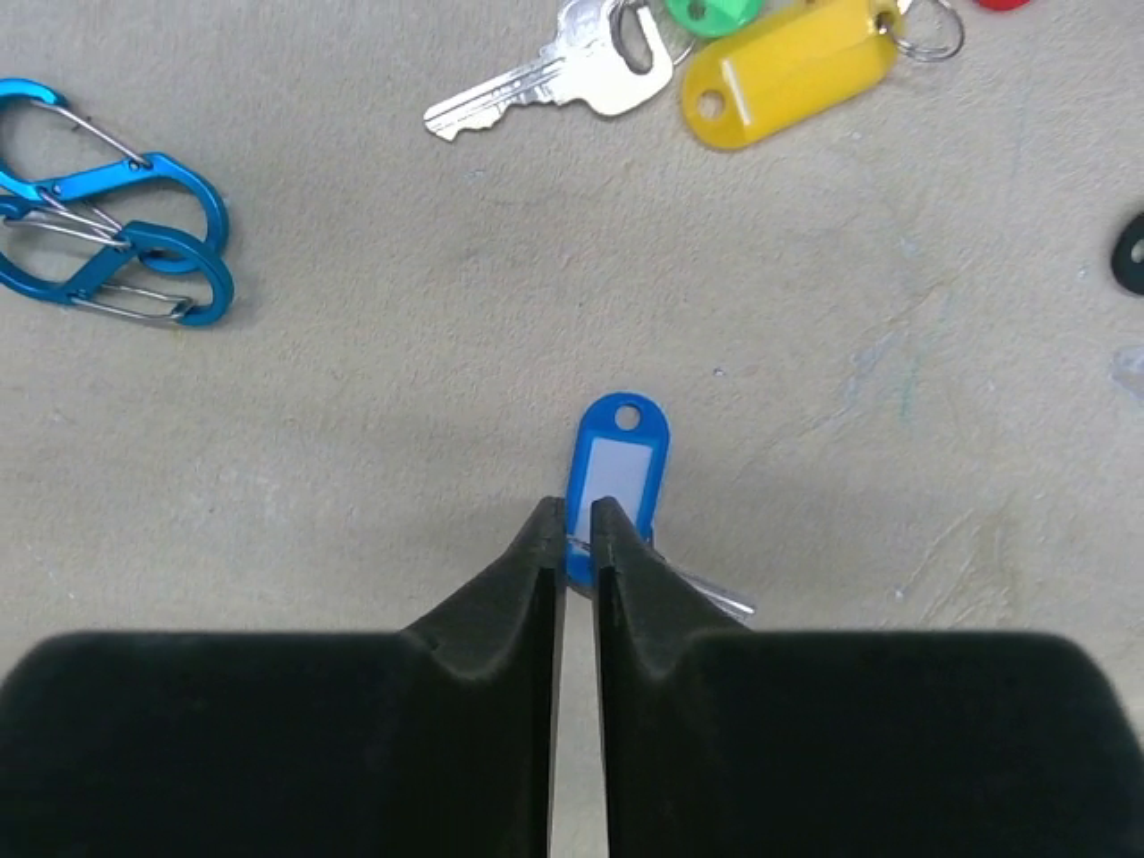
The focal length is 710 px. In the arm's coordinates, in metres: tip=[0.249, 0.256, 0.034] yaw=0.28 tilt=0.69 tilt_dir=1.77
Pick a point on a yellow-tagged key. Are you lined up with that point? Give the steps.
Yellow-tagged key: pixel (812, 54)
Where the gripper would land if lowered straight down: (573, 486)
Gap right in the image ≈ 0.052 m
Gap up in the image ≈ 0.094 m
Image right, in the arm's axes = (cos(yaw), sin(yaw)) = (cos(0.28), sin(0.28)) = (0.961, 0.276)
Image up, in the arm's axes = (-sin(yaw), cos(yaw)) = (-0.276, 0.961)
Move = gap right × image right + gap up × image up = 0.052 × (0.961, 0.276) + 0.094 × (-0.276, 0.961) = (0.024, 0.105) m
New position = tip + move = (0.249, 0.256) + (0.024, 0.105) = (0.273, 0.361) m
Distance to move = √(0.024² + 0.105²) = 0.108 m
Lined up (within 0.02 m)? 0.108 ≥ 0.02, so no
